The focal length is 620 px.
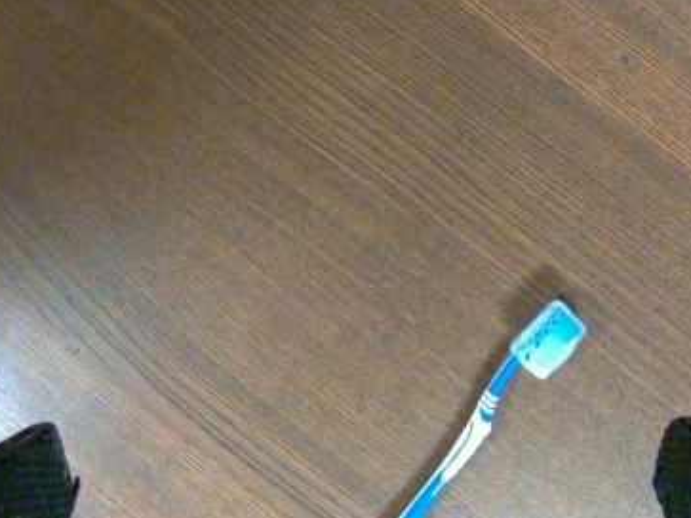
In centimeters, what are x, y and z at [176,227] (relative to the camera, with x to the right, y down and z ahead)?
(-9.3, -1.8, 34.6)

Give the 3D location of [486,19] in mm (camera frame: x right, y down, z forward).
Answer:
(75, -127, 321)

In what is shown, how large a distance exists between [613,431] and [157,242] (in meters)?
0.266

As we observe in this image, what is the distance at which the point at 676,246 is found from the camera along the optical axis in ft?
1.029

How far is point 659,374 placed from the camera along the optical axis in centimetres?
31.7

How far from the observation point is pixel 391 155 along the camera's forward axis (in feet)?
1.083

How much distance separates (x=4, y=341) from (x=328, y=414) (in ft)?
0.624

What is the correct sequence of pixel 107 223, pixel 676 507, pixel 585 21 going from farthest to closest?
pixel 107 223, pixel 585 21, pixel 676 507

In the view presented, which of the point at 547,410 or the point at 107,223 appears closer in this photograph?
the point at 547,410

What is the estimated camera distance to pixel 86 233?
1.156 feet

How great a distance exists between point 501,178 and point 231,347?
0.173 metres

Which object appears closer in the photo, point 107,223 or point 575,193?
point 575,193

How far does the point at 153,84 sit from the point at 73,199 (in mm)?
79

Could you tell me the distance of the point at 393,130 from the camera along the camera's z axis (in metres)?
0.329

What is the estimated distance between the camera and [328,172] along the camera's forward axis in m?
0.335

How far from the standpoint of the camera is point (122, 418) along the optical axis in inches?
13.95

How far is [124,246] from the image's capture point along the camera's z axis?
1.148 feet

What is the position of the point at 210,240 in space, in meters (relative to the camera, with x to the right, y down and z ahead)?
(-0.074, -0.010, 0.344)

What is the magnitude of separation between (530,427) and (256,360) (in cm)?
15.1

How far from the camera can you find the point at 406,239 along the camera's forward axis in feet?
1.085

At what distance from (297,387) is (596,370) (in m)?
0.159

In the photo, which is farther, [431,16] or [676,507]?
[431,16]

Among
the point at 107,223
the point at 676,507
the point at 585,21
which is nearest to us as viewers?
the point at 676,507
